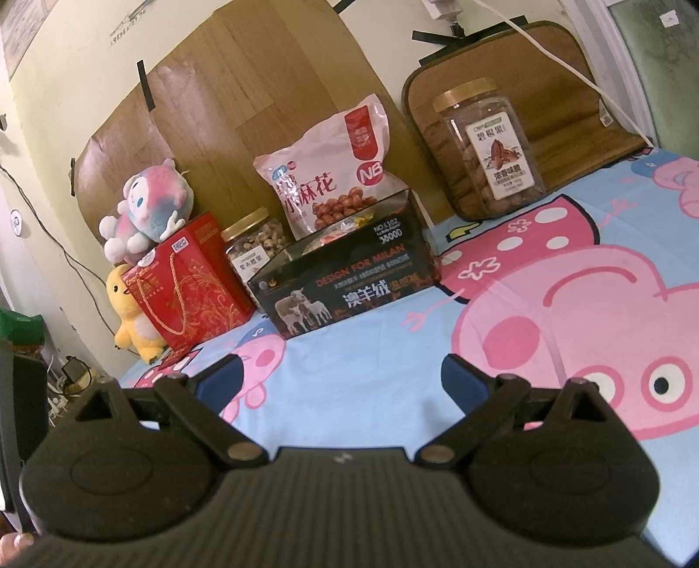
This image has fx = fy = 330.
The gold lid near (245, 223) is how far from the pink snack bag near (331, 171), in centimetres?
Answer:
15.6 centimetres
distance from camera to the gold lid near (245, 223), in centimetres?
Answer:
48.8 centimetres
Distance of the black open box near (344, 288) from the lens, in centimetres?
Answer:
33.8 centimetres
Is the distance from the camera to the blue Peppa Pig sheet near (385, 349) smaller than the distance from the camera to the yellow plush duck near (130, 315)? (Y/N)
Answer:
Y
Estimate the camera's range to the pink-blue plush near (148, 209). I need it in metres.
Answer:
0.483 metres
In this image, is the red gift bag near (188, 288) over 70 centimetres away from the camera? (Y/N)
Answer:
N
